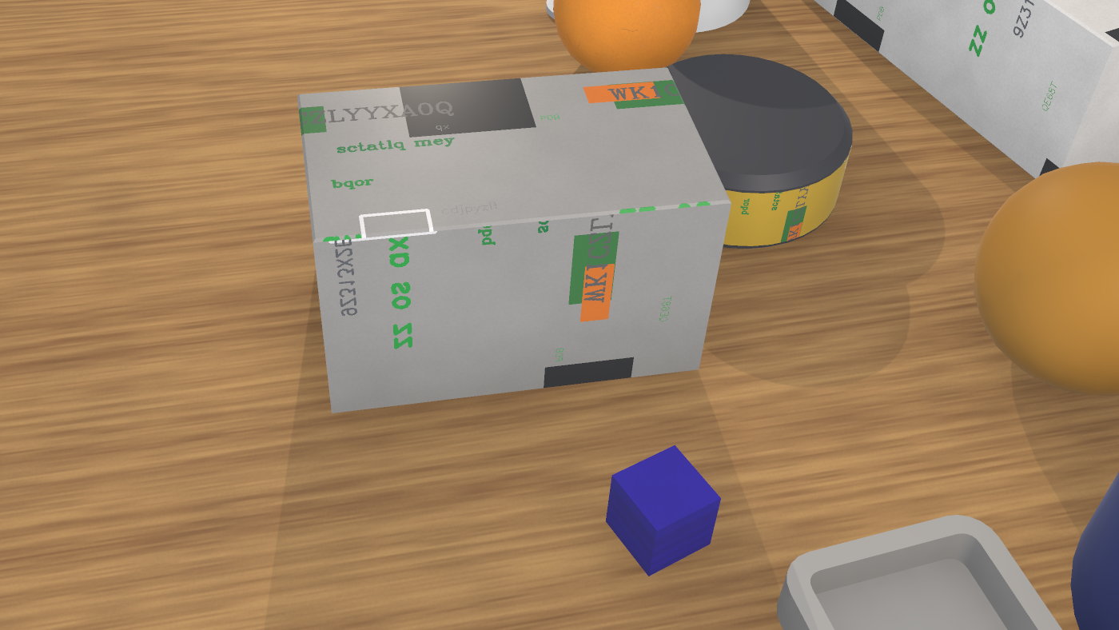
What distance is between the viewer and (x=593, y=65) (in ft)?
1.723

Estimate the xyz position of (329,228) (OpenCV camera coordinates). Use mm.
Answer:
(-65, -24, 354)

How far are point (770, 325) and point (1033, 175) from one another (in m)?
0.149

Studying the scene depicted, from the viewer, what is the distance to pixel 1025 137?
50.8cm

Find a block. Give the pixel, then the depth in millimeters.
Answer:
(662, 509), 355 millimeters

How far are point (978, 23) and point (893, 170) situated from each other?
7.0cm

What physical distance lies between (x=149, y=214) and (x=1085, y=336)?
1.070 feet

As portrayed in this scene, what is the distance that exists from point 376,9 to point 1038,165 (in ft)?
0.971

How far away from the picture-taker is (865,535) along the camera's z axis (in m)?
0.380

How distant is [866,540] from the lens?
360mm

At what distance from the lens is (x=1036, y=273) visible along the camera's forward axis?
39.0 cm

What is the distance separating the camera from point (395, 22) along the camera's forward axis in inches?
22.33

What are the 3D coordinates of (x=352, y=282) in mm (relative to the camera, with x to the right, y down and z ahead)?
(-60, -9, 364)

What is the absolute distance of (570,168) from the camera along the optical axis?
37.9 centimetres

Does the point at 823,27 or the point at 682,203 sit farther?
the point at 823,27

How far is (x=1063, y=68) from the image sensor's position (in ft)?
1.574

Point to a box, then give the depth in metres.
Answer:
(509, 234), 0.363 metres

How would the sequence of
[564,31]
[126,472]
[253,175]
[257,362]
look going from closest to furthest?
[126,472] → [257,362] → [253,175] → [564,31]

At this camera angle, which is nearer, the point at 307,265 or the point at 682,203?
the point at 682,203
